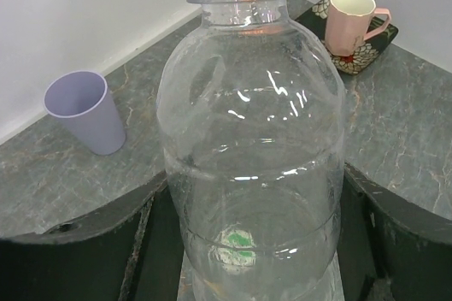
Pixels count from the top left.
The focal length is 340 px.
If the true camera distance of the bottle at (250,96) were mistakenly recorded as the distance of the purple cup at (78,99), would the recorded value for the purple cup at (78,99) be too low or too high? too low
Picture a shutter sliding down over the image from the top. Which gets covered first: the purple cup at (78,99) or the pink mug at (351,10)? the pink mug
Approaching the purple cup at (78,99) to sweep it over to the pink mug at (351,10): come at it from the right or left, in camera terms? left
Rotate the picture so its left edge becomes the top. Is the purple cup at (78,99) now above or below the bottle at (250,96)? above
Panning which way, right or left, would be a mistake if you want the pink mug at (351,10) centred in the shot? left
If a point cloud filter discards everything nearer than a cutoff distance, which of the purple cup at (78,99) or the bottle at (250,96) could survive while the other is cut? the purple cup
